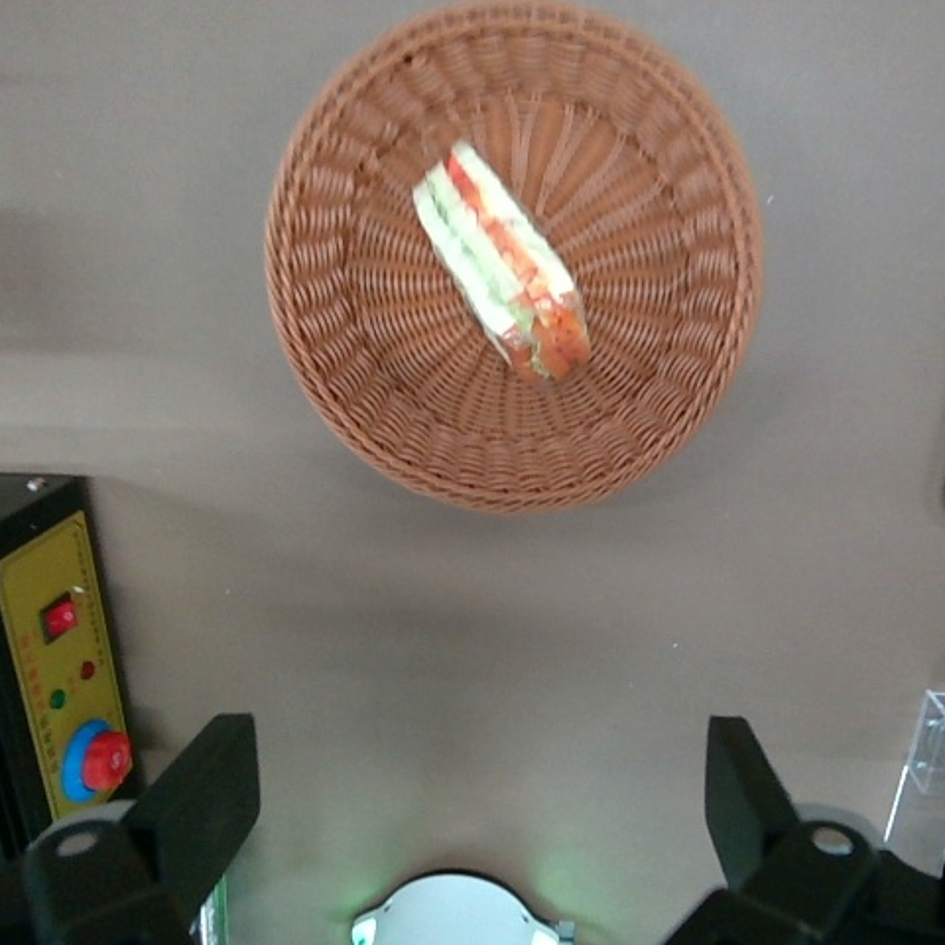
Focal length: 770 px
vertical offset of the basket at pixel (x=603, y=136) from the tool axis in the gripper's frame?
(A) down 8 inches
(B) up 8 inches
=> (B)
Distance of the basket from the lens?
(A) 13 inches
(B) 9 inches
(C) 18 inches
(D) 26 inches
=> (C)
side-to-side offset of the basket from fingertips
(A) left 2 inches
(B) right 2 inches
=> (B)
